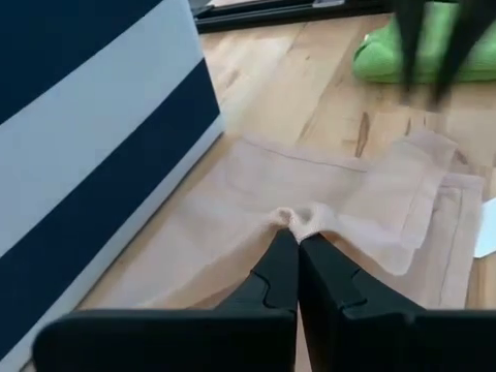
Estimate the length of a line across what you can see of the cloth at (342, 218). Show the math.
Physical span ~ 25.8 cm
Edges: (167, 219), (477, 218)
Apparent span = sqrt((477 - 167)**2 + (219 - 218)**2) = 310 px
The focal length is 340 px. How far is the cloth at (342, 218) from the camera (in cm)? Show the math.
Depth = focal length * physical span / apparent span = 340 * 25.8 / 310 = 28.3 cm
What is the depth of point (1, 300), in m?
0.211
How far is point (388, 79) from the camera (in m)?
0.361
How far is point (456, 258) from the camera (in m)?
0.219
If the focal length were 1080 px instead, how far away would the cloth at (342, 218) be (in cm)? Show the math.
Depth = focal length * physical span / apparent span = 1080 * 25.8 / 310 = 89.9 cm
